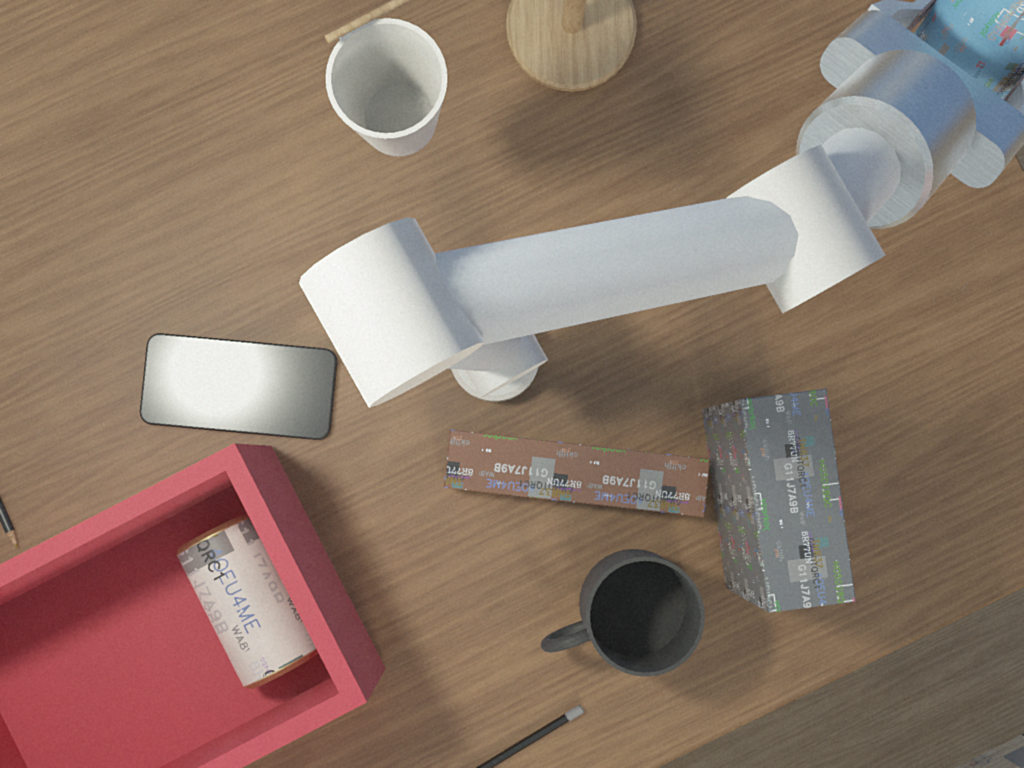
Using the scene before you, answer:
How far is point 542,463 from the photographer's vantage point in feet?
3.91

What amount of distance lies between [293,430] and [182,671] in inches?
8.28

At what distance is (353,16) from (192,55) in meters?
0.13

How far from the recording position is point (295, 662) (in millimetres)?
1159

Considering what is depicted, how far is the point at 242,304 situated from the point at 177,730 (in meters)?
0.34

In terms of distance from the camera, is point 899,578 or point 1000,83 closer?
point 1000,83

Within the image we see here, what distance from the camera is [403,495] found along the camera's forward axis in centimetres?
123.1

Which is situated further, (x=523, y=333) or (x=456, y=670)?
(x=456, y=670)

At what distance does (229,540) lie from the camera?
1.16 metres

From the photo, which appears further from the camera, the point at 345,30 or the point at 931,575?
the point at 931,575

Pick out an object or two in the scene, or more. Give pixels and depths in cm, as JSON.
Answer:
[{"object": "can", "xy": [246, 602], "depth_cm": 115.7}]

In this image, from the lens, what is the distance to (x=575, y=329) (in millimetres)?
1238

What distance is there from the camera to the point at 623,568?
48.21 inches

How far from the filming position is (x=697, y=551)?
1.23 m

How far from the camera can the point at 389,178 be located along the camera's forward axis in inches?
48.95

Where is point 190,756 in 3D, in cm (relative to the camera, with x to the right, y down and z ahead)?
(-24.5, 28.4, 117.0)

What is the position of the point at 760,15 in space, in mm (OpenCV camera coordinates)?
(202, -300, 1251)

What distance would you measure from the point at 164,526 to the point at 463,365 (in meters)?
0.49
